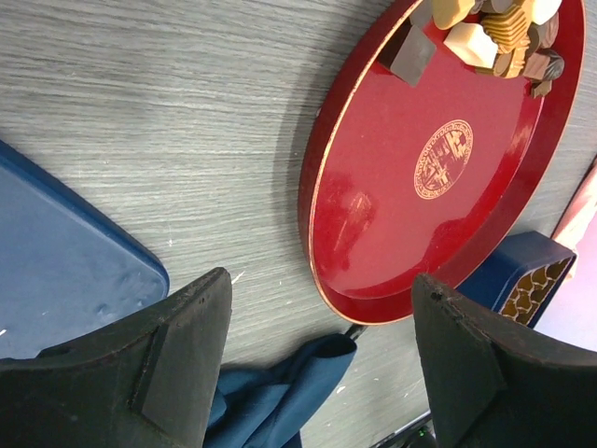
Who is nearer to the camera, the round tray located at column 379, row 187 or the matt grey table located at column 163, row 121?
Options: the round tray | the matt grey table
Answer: the matt grey table
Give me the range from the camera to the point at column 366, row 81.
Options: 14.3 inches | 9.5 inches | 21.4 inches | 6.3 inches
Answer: 9.5 inches
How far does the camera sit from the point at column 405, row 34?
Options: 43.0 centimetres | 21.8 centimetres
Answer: 21.8 centimetres
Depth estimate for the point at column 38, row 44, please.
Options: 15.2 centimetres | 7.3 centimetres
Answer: 15.2 centimetres
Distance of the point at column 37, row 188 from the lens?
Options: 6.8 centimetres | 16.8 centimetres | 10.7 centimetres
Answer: 16.8 centimetres
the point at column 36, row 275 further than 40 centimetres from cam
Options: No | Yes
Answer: No
